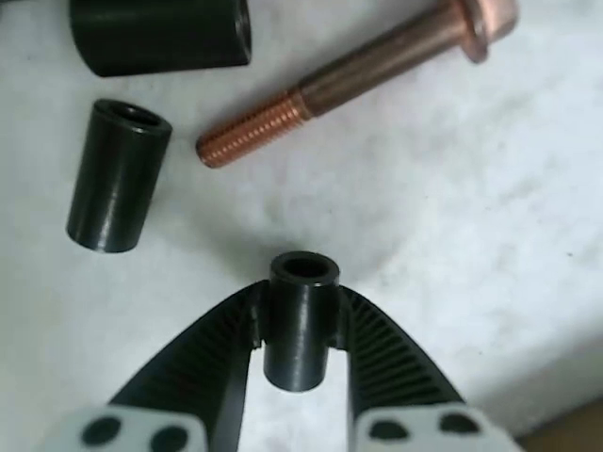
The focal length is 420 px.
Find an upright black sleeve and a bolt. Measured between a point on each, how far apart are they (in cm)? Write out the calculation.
Upright black sleeve: pixel (301, 330), depth ≈ 11.5 cm
Bolt: pixel (367, 79), depth ≈ 10.3 cm
Offset in the image plane ≈ 6.6 cm
Depth offset = 11.5 − 10.3 = 1.2 cm
Straight-line distance = √(offset in the image plane² + depth offset²) = √(6.6² + 1.2²) = 6.7 cm
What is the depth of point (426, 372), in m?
0.09
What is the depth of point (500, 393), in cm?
15.0
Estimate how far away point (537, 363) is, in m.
0.14
